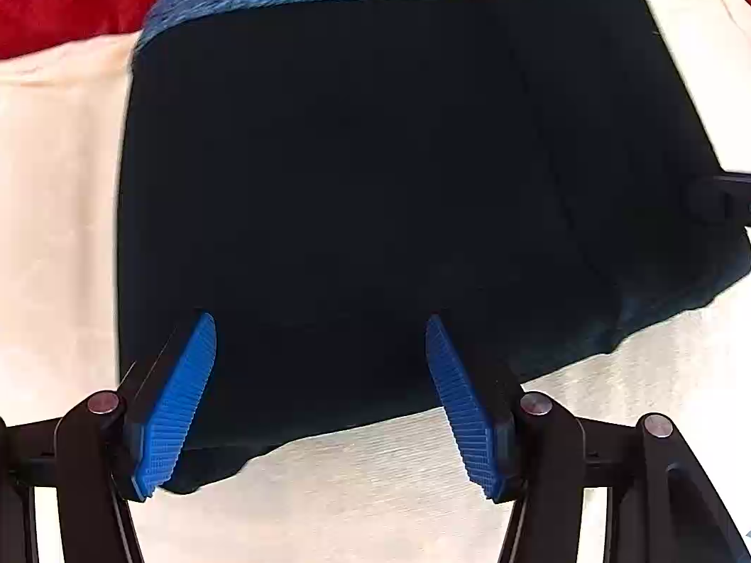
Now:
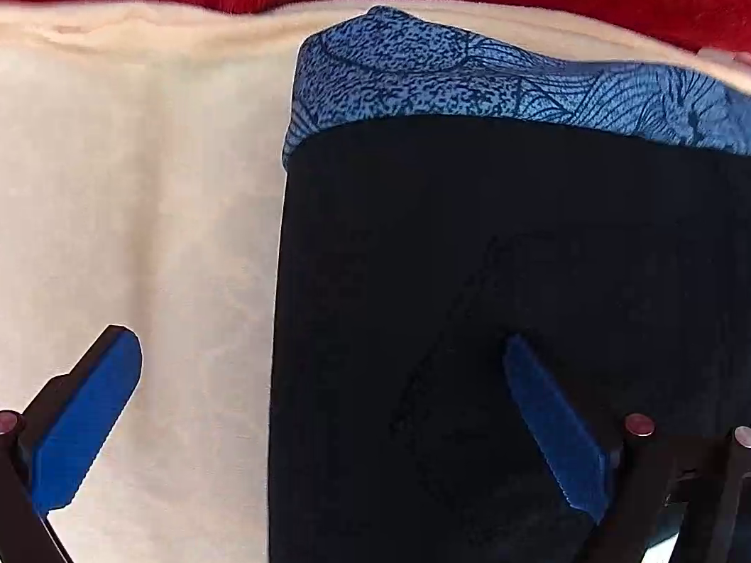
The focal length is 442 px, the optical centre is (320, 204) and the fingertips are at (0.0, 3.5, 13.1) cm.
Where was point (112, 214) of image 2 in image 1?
[64, 187]
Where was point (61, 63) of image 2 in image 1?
[25, 97]
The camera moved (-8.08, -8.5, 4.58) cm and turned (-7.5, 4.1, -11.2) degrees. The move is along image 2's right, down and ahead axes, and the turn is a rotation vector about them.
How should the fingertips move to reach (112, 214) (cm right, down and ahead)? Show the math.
Match in image 1: (64, 187)
Lens distortion: too large to triangulate
Estimated depth ≈ 18.1 cm
Right of the camera ≈ -9.2 cm
Down from the camera ≈ 0.4 cm
Offset = (right, down, depth) - fingertips = (-9.2, 0.4, 18.1) - (0.0, 3.5, 13.1) = (-9.2, -3.1, 5.0) cm
Between the fingers? no
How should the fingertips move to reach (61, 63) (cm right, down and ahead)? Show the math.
Match in image 1: (25, 97)
Lens distortion: too large to triangulate
Estimated depth ≈ 18.7 cm
Right of the camera ≈ -13.1 cm
Down from the camera ≈ -7.1 cm
Offset = (right, down, depth) - fingertips = (-13.1, -7.1, 18.7) - (0.0, 3.5, 13.1) = (-13.1, -10.6, 5.6) cm
Between the fingers? no
